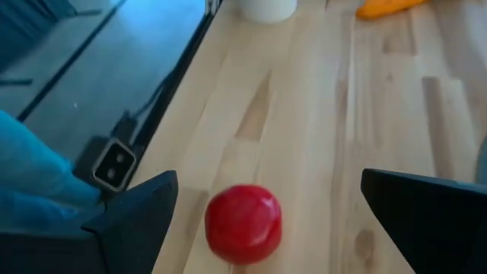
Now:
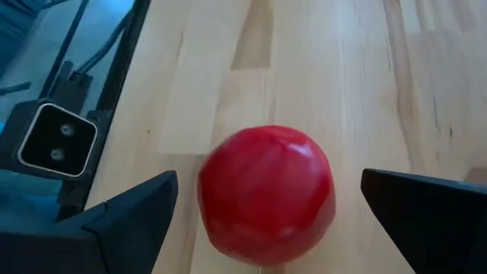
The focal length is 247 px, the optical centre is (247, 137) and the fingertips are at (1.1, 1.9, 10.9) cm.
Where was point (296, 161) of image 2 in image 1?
[263, 208]
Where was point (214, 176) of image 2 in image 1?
[217, 210]
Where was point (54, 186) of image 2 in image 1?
[93, 195]
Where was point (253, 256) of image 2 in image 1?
[232, 253]
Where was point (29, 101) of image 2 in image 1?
[104, 137]
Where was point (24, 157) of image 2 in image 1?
[96, 173]
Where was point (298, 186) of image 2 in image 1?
[262, 222]
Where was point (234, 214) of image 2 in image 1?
[226, 233]
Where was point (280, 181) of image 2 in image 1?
[253, 217]
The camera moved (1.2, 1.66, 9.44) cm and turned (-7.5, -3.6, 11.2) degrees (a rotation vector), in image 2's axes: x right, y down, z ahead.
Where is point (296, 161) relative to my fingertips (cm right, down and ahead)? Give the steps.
In image 1: (263, 208)
Lens distortion: small
Without the rotation = (263, 208) rotated by (7.5, 3.6, -11.2) degrees = (288, 169)
Shift in x = 288 - 296 = -8 px, too small to triangulate
Estimated depth ≈ 10.4 cm
Right of the camera = (x - centre x) × depth / focal length = (296 - 247) × 10.4 / 247 = 2.1 cm
Down from the camera = (y - centre y) × depth / focal length = (161 - 137) × 10.4 / 247 = 1.0 cm
Offset = (right, down, depth) - fingertips = (2.1, 1.0, 10.4) - (1.1, 1.9, 10.9) = (1.0, -0.9, -0.5) cm
If I closed now, would that point be between the fingertips? yes
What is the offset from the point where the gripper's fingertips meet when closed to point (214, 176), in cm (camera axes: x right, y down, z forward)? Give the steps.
In image 1: (217, 210)
Lens distortion: small
Without the rotation = (217, 210) rotated by (7.5, 3.6, -11.2) degrees = (244, 179)
Shift in x = 244 - 214 = 30 px
Pixels from centre = 244 - 247 = -3 px
Depth = (focal length × move right - pixels from centre × move ahead) / shift = (247 × 1.2 - (-3) × 9.44) / 30 = (296.4 - (-28.32)) / 30 = 324.72 / 30 = 10.8 cm
Right of the camera = (x - centre x) × depth / focal length = (214 - 247) × 10.8 / 247 = -1.4 cm
Down from the camera = (y - centre y) × depth / focal length = (176 - 137) × 10.8 / 247 = 1.7 cm
Offset = (right, down, depth) - fingertips = (-1.4, 1.7, 10.8) - (1.1, 1.9, 10.9) = (-2.5, -0.2, -0.1) cm
If I closed now, would that point be between the fingertips? maybe
